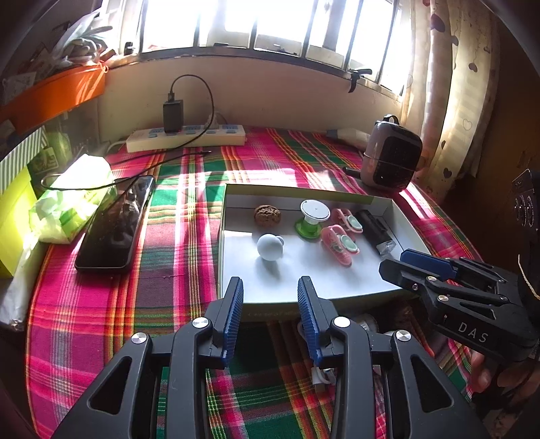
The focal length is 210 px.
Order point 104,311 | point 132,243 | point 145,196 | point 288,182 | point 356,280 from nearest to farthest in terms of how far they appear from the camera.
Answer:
point 104,311, point 132,243, point 356,280, point 145,196, point 288,182

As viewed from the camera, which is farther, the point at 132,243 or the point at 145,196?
the point at 145,196

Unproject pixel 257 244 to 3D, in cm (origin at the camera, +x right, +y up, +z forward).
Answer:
(-1.3, -1.5, 21.6)

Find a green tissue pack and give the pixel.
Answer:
[74, 199]

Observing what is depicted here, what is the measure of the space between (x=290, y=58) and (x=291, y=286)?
0.53 m

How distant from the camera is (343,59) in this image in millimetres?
428

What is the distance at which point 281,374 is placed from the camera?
12.9 centimetres

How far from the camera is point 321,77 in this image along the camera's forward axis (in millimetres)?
446

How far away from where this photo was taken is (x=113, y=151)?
0.34 m

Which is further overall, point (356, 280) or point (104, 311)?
point (356, 280)

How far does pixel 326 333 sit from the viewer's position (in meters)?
0.07

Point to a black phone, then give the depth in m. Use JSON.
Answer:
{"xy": [116, 223], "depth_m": 0.197}

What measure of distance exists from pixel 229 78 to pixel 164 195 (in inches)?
14.05

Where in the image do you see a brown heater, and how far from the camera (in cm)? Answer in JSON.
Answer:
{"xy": [392, 155], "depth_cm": 30.8}

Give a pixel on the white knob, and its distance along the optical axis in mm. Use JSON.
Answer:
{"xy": [270, 247], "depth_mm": 193}

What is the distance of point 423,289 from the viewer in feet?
0.34

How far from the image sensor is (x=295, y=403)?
0.11 metres

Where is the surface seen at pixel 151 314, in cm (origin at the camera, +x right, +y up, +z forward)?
(-9.9, -7.1, 14.3)

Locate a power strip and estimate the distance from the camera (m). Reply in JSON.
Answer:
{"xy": [186, 137], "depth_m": 0.360}

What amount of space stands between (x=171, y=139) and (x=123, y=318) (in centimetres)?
34.4

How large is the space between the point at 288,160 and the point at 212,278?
0.944 feet

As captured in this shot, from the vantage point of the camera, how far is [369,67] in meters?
0.45
